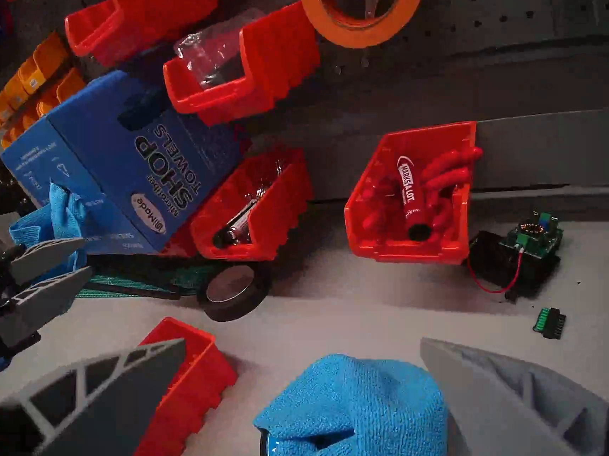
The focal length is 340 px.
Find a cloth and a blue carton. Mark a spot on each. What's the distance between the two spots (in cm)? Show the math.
Cloth: at (357, 428), depth ≈ 17.9 cm
Blue carton: at (143, 162), depth ≈ 36.9 cm
Gap across the image ≈ 28.1 cm
Depth gap = 36.9 - 17.9 = 19.0 cm
Total distance = √(gap across the image² + depth gap²) = √(28.1² + 19.0²) = 33.9 cm
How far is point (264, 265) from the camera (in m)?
0.53
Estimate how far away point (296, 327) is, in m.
0.43
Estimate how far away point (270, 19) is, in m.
0.29
